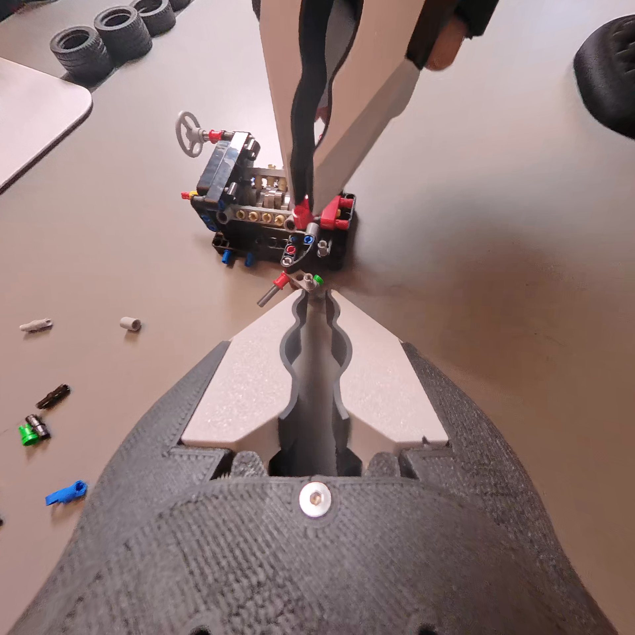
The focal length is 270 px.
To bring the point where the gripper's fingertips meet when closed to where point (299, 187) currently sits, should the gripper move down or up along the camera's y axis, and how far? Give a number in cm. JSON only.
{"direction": "up", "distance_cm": 4.8}

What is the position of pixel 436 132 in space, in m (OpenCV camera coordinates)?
(0.094, -0.146, 0.210)

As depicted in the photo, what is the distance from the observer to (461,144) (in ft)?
0.67

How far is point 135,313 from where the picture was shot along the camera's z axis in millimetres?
171

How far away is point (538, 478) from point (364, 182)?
0.669 feet

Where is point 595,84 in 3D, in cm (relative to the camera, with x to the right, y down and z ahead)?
(21.2, -17.8, 20.3)

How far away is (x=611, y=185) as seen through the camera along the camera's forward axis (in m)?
0.18

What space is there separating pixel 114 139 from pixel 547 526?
0.34 m

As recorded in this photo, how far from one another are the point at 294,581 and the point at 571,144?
11.83 inches

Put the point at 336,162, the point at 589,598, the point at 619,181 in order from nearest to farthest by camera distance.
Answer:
the point at 589,598 < the point at 336,162 < the point at 619,181

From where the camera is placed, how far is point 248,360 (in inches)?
3.44

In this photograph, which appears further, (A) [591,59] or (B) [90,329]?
(A) [591,59]

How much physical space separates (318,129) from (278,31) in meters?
0.14

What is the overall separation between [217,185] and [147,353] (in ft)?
0.35

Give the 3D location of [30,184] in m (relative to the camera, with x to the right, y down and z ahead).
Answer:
(-0.231, -0.107, 0.214)

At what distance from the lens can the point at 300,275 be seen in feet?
0.52

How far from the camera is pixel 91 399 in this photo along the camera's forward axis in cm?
15.3

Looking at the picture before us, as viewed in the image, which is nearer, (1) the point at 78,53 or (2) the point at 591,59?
(2) the point at 591,59

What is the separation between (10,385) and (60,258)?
0.286 ft

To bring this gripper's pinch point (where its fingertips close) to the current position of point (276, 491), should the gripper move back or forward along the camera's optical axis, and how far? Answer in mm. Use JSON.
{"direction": "back", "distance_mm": 101}

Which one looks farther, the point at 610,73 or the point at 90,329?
the point at 610,73

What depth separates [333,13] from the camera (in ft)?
0.34

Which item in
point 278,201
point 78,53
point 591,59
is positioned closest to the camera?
point 278,201

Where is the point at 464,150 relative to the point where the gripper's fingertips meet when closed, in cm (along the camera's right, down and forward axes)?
(11.2, -11.2, 5.0)

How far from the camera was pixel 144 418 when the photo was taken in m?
0.07

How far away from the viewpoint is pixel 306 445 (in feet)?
0.46

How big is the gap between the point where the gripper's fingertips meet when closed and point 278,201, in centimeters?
6.0
